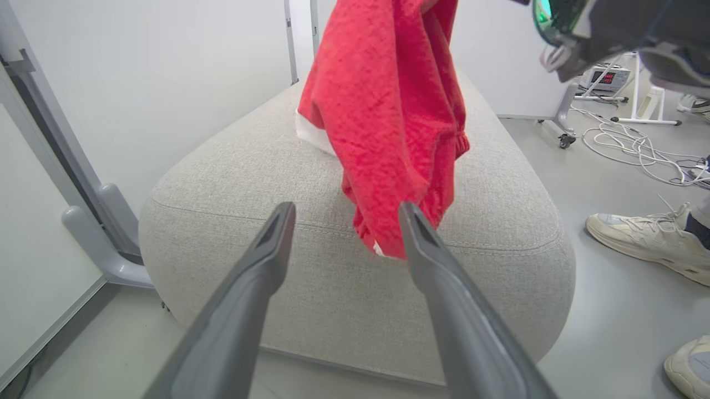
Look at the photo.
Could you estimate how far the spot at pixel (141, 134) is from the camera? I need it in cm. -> 61.3 centimeters
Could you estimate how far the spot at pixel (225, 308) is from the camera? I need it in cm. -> 6.4 centimeters
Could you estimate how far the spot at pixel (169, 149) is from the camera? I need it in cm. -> 69.9 centimeters
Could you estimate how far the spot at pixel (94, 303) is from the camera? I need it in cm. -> 57.6 centimeters
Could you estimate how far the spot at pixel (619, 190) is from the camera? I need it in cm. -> 90.9 centimeters
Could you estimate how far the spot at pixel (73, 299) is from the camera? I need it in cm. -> 49.0 centimeters
